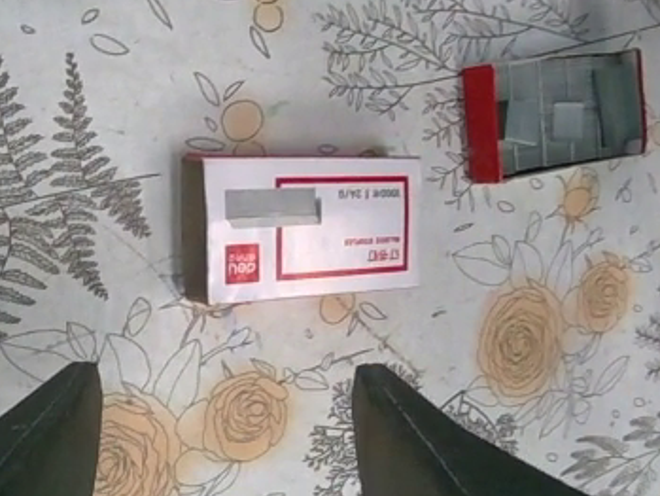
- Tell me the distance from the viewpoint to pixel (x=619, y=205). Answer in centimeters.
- 31 cm.
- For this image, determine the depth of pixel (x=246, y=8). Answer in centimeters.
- 22 cm.
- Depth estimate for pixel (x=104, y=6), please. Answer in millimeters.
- 198 mm.
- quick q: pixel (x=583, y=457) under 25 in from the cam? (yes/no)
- Yes.
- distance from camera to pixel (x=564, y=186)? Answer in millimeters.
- 290 mm.
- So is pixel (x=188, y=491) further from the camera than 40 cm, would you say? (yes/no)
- No.
